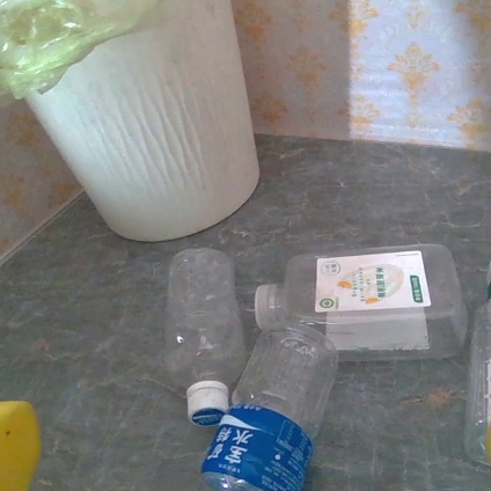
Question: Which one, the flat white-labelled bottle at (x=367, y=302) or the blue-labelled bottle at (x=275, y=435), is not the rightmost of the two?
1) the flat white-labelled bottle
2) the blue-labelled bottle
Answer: 2

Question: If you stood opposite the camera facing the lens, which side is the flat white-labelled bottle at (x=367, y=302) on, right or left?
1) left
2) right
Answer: 1

